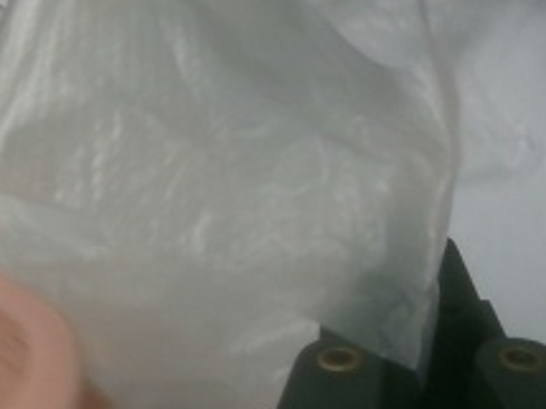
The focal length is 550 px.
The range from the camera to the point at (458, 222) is 20.5 cm.
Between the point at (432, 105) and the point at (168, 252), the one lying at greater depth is the point at (432, 105).
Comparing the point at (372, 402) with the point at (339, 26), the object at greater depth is the point at (339, 26).
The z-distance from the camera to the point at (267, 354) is 18.2 cm.
